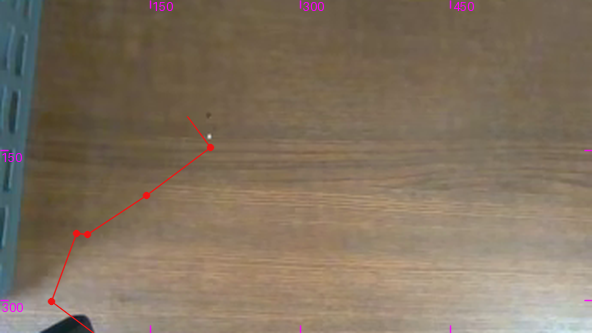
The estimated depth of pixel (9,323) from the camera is 43.1 centimetres.
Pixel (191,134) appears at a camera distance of 42.9 centimetres.
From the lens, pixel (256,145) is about 42.8 centimetres away.
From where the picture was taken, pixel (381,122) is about 42.6 centimetres away.
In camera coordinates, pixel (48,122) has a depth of 43.1 centimetres.
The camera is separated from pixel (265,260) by 42.7 centimetres.
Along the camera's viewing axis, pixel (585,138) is 42.3 centimetres out.
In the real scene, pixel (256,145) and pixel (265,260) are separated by 8.6 centimetres, point to point.
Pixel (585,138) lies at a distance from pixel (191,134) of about 31.1 centimetres.
